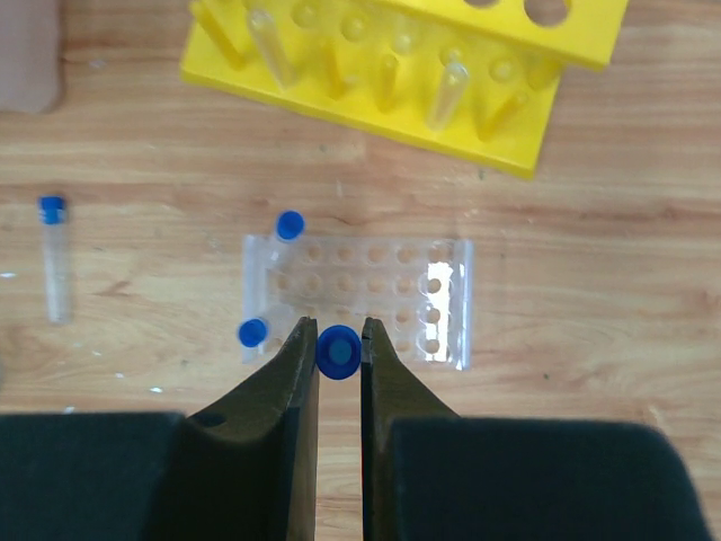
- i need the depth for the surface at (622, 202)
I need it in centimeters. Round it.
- 31 cm
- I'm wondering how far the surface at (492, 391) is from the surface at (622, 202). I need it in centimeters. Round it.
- 15 cm
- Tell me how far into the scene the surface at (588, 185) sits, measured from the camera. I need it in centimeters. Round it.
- 31 cm
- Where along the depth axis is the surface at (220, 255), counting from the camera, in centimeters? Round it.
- 32 cm
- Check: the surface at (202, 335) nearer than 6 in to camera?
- Nope
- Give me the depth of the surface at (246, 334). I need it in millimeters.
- 226 mm
